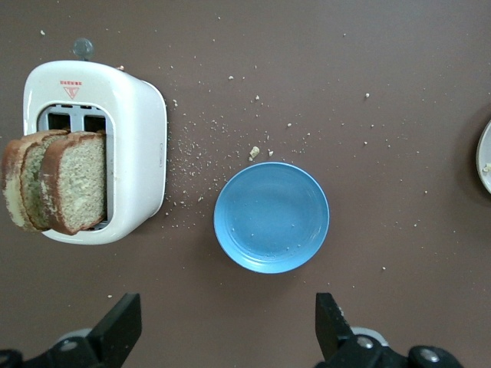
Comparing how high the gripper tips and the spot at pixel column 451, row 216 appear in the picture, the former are lower.
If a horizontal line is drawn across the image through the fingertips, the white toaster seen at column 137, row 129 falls above it.
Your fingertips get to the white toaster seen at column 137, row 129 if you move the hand 12.5 cm left, 11.5 cm up and 21.0 cm forward.
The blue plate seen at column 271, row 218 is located 36.5 cm from the end effector's fingertips.
